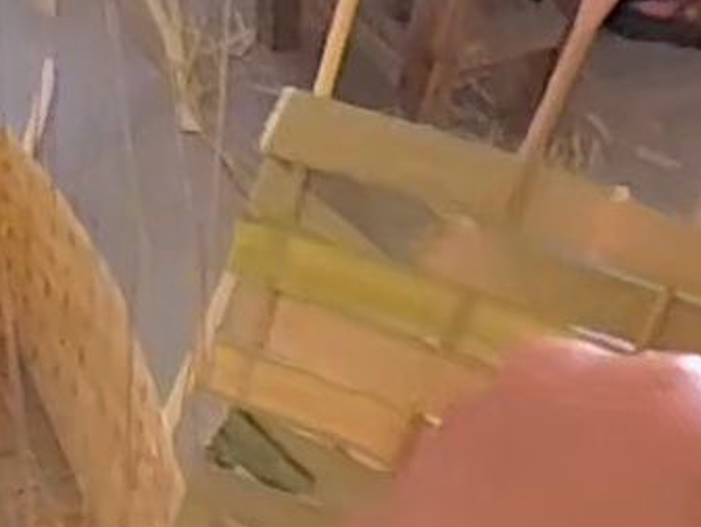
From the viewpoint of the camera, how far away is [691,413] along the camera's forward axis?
228mm

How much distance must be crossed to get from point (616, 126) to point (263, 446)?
1.286 meters

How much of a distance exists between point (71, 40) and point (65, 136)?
0.341ft

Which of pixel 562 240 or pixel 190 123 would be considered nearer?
pixel 562 240

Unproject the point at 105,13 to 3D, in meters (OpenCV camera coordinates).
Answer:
(-0.272, -0.277, 1.605)

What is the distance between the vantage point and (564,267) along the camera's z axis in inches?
12.16

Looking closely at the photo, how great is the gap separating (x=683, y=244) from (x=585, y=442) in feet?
0.289

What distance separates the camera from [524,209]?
30.6 centimetres

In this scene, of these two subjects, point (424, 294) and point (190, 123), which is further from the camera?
point (190, 123)

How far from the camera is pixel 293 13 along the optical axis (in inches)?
62.60

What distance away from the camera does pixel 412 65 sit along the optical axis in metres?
1.400

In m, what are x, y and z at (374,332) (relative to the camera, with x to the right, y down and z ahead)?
(0.005, 0.016, 0.335)

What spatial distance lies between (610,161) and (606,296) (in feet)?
4.109

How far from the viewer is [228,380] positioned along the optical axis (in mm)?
348

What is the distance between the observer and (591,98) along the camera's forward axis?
1603mm

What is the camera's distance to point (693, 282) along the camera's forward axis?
0.304 meters

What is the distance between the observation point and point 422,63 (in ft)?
4.582

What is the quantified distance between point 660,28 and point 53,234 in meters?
0.834

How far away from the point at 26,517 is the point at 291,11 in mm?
684

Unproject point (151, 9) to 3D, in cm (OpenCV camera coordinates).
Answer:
(-22.3, -28.4, 162.6)
